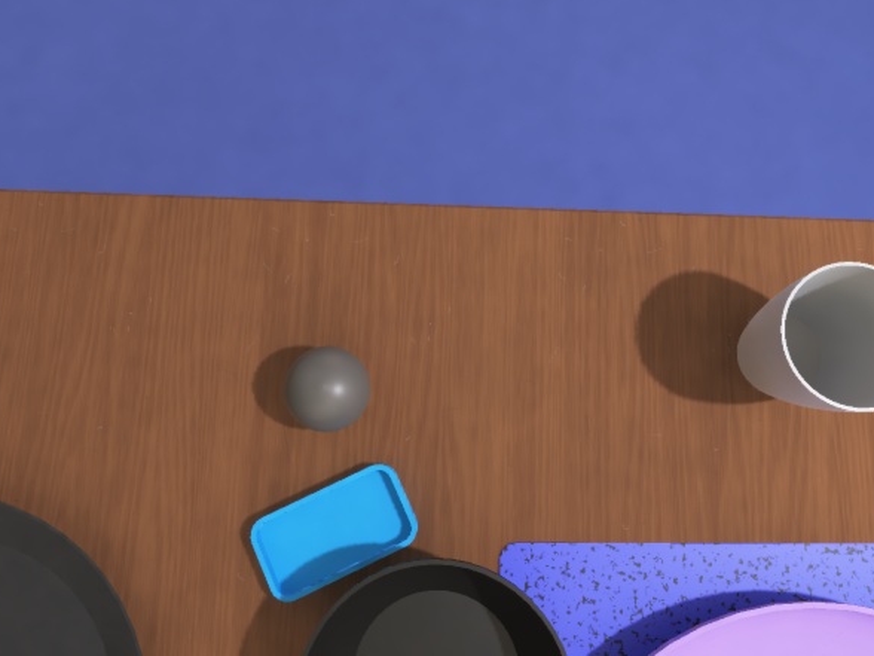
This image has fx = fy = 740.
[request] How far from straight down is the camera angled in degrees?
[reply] 8
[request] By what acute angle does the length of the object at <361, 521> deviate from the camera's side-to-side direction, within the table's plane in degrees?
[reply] 25
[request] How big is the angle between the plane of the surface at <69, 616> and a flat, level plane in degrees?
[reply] 0
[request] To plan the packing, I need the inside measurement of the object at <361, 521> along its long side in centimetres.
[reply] 7.0
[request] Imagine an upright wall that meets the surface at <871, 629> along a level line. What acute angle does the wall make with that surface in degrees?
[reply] 56
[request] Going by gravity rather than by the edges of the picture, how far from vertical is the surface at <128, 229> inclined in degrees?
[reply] 90
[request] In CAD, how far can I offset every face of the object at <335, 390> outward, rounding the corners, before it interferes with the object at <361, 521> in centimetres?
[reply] 2.3
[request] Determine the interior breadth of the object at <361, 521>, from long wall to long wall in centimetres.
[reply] 3.6
